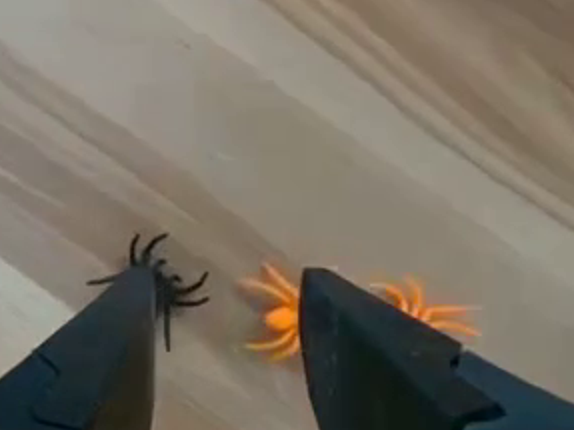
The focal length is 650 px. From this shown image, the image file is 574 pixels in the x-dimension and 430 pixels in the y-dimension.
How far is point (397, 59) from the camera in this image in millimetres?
182

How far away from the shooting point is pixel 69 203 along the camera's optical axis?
184 millimetres

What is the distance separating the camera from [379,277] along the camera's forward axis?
0.621 ft

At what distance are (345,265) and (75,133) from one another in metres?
0.086

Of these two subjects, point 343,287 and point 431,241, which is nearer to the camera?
point 343,287

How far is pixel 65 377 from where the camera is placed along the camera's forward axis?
0.066 m

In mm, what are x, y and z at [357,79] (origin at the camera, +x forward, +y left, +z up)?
(183, -18, 37)

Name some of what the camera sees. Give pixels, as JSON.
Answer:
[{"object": "black spider", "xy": [159, 281]}]

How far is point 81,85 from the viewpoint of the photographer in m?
0.180

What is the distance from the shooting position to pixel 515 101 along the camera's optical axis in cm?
18.5

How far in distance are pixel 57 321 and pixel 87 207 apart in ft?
0.118

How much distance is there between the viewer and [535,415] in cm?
6.7

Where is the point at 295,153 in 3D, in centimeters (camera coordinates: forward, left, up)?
(18.5, -0.1, 1.7)

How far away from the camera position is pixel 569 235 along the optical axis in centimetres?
18.9

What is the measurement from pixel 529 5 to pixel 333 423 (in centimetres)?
13.4

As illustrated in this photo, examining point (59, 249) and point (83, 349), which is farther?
point (59, 249)

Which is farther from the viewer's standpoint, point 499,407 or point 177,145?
point 177,145

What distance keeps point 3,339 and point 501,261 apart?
0.145 metres
